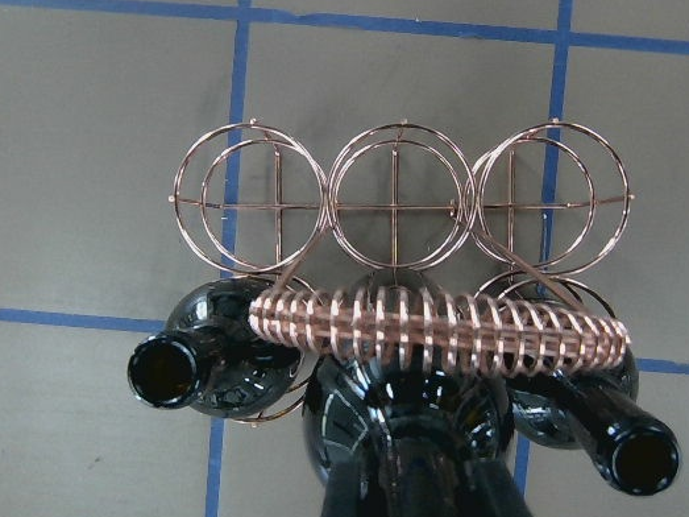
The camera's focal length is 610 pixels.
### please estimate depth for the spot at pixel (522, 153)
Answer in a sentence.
The spot at pixel (522, 153) sits about 45.3 centimeters away.

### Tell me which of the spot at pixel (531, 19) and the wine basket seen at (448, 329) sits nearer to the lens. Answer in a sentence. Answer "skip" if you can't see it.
I'd say the wine basket seen at (448, 329).

